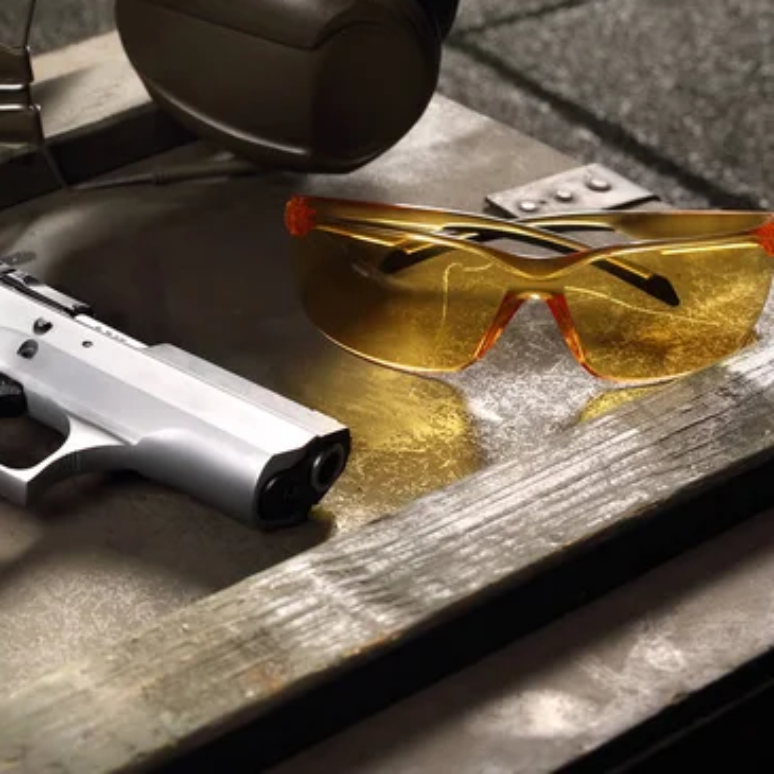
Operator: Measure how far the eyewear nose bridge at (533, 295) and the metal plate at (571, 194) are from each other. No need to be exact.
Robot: The eyewear nose bridge at (533, 295) and the metal plate at (571, 194) are 4 in apart.
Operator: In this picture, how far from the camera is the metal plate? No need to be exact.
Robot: Seen from the camera, the metal plate lies at a depth of 37 in.
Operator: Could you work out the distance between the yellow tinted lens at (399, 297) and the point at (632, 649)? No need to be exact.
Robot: The vector from the yellow tinted lens at (399, 297) to the point at (632, 649) has a length of 6 in.
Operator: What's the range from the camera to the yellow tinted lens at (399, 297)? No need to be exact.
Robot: The picture puts the yellow tinted lens at (399, 297) at a depth of 34 in.
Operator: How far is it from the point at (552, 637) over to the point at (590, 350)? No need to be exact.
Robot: The segment joining the point at (552, 637) and the point at (590, 350) has a length of 5 in.
